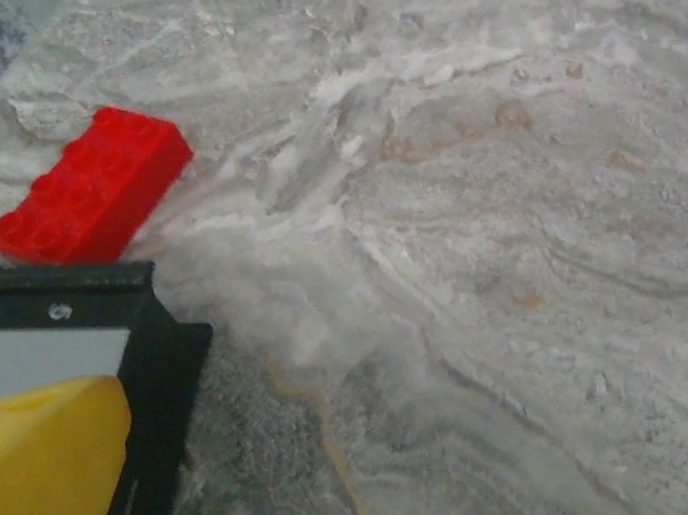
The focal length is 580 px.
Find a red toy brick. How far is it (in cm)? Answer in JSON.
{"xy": [92, 183], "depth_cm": 19.1}
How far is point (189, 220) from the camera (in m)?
0.203
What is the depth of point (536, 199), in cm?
19.2
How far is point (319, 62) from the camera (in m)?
0.246
